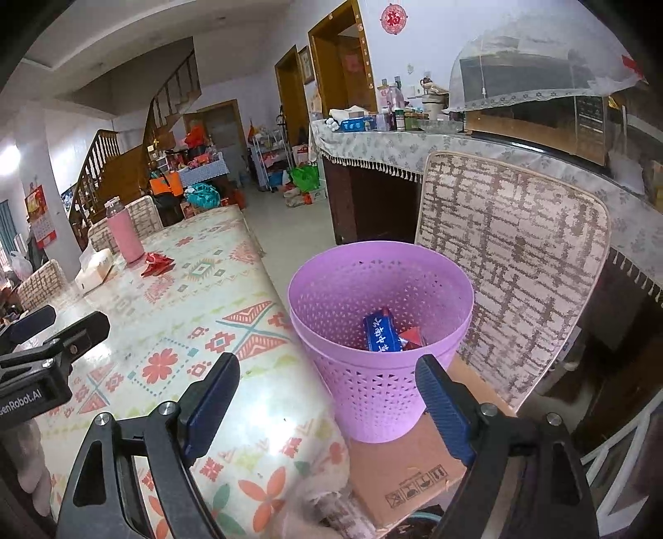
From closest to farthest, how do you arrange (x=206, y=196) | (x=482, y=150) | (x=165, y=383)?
(x=165, y=383) → (x=482, y=150) → (x=206, y=196)

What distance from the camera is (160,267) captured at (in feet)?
1.484

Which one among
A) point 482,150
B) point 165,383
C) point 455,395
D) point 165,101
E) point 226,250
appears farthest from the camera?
point 165,101

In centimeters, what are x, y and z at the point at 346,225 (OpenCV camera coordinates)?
(13.6, -42.2, 174.0)

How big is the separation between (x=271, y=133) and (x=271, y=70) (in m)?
1.747

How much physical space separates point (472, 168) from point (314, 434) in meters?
0.494

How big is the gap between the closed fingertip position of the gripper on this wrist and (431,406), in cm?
5.9

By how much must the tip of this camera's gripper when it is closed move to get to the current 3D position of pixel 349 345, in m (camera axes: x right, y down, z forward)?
(0.038, 0.067, 0.304)

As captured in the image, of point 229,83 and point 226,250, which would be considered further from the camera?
point 229,83

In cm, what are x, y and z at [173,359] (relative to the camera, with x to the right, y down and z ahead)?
(-18.1, 8.6, 25.0)

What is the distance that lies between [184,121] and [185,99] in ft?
2.339

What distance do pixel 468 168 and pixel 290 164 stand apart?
3866mm

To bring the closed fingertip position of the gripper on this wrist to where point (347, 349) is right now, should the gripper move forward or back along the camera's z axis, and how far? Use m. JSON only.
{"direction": "forward", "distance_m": 0.070}

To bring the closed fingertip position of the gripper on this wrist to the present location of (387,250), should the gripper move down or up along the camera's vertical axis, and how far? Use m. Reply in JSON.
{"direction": "up", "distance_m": 0.089}

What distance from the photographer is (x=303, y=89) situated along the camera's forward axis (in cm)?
263.1

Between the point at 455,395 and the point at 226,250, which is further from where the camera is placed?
the point at 226,250

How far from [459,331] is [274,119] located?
525.3 centimetres

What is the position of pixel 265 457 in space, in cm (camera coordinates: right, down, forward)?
(-4.6, 12.9, 15.5)

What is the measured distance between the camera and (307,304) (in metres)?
0.335

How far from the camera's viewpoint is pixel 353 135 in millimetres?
1167

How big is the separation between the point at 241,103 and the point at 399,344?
5.285 metres

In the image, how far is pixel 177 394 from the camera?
209mm

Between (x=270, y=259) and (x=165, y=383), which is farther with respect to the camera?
(x=270, y=259)

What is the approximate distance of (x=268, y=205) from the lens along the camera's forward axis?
3.318 meters

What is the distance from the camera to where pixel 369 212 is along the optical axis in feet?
5.231

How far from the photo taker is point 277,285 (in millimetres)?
1700

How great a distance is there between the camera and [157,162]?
7.514 feet
